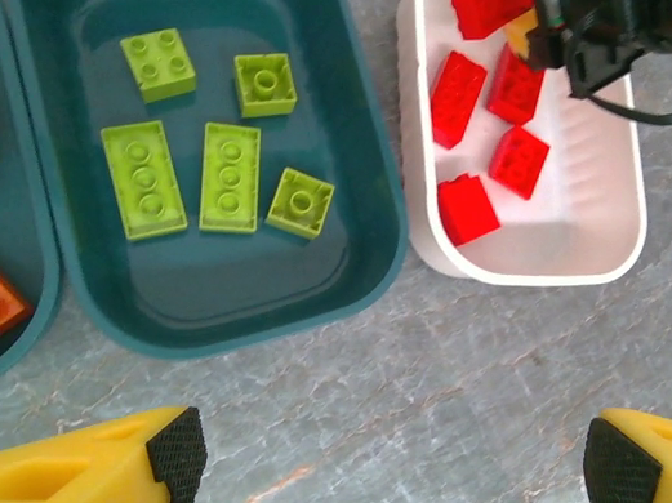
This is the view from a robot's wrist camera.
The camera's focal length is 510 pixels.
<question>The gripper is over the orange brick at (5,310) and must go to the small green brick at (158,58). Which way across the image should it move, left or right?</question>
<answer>right</answer>
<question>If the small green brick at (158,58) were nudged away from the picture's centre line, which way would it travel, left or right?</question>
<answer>left</answer>
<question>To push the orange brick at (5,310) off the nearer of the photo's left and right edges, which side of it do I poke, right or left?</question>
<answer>right</answer>
